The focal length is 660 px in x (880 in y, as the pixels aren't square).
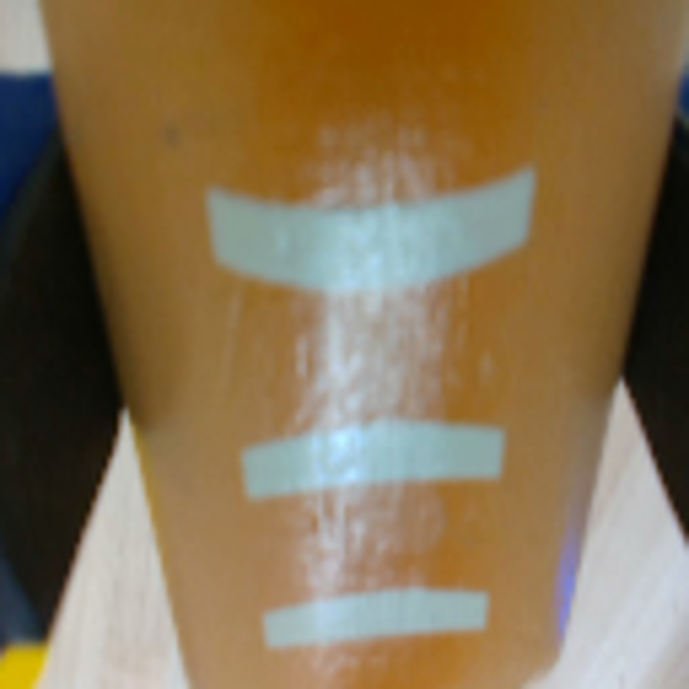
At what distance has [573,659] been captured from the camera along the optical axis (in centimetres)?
36.5

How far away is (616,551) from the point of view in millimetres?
340

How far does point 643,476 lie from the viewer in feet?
1.051

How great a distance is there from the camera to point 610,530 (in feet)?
1.096

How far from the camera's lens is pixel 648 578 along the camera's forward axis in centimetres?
34.7

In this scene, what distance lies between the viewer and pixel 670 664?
14.45 inches

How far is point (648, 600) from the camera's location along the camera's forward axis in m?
0.350

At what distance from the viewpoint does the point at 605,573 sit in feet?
1.130

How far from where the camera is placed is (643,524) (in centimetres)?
33.3

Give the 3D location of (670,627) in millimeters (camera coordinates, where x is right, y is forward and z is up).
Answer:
(173, 357, -113)
